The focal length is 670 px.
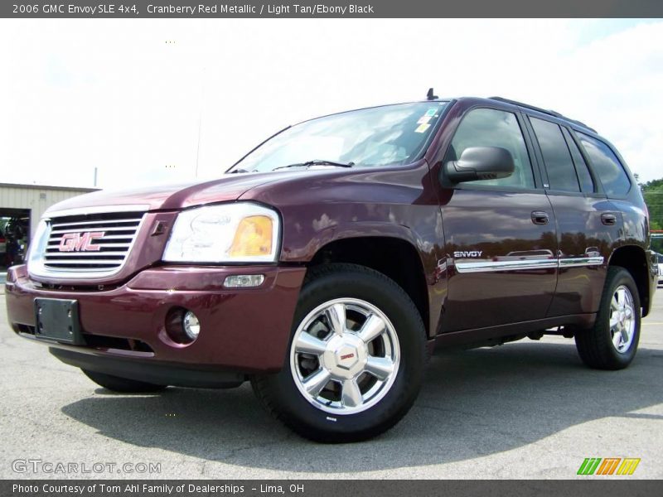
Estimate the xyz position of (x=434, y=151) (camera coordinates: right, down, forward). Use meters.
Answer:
(0.56, -0.53, 3.64)

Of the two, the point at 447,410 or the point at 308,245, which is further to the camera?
the point at 447,410

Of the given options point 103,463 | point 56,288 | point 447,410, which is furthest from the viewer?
point 447,410

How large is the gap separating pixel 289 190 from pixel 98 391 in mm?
2035

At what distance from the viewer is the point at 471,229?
12.0 feet

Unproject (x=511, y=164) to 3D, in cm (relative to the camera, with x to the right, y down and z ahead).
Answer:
(95, -44, 353)

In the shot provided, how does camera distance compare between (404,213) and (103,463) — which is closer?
(103,463)

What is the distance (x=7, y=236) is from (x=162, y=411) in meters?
27.1

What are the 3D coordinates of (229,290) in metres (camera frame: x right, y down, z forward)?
(-0.41, 0.17, 2.67)

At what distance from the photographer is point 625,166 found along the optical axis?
5.88 meters

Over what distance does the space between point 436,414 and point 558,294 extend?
4.35ft

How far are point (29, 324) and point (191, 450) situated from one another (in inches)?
42.5

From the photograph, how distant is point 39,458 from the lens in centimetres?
275

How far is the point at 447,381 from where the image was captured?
470 centimetres

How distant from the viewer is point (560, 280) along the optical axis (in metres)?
4.34

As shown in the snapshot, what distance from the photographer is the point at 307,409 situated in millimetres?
2883

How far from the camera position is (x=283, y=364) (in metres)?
2.76

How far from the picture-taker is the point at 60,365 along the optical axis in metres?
4.92

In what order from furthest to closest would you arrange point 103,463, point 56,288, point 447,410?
point 447,410, point 56,288, point 103,463

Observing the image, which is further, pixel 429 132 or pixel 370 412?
pixel 429 132

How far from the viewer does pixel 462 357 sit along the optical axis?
5.94 metres

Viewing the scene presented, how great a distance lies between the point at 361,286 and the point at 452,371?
93.5 inches

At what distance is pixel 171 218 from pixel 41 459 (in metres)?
1.12
